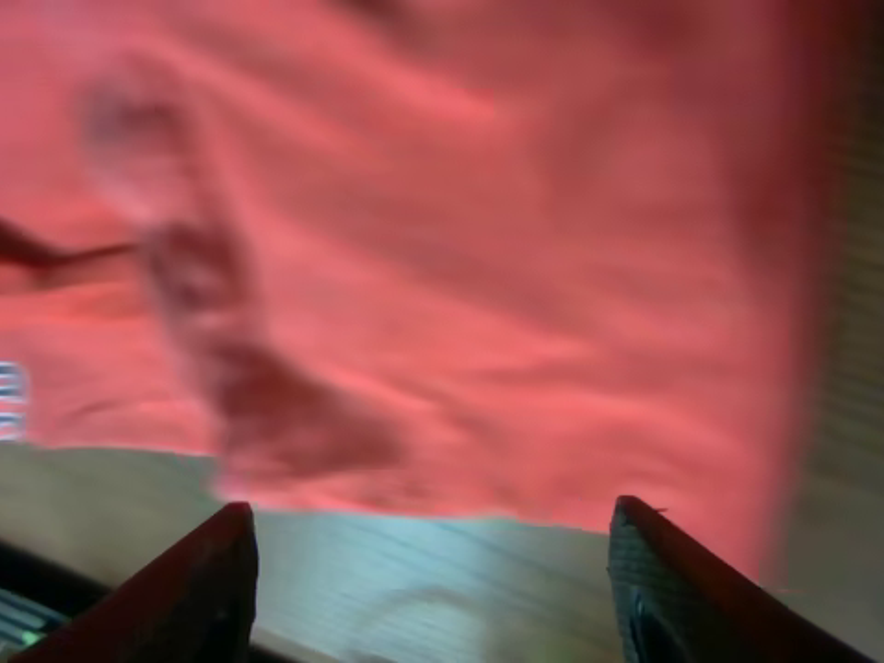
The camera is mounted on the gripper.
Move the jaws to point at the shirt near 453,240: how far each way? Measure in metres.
0.007 m to the right / 0.021 m up

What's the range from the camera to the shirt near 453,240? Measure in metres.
Approximately 0.178 m

